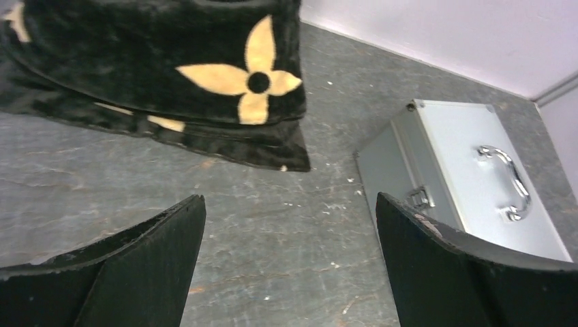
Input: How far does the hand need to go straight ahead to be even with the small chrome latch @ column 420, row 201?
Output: About 0.117 meters.
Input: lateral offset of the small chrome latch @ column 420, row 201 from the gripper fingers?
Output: 0.162 meters to the right, approximately.
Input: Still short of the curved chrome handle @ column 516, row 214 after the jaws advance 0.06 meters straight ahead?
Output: Yes
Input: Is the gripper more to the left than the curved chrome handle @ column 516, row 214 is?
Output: Yes
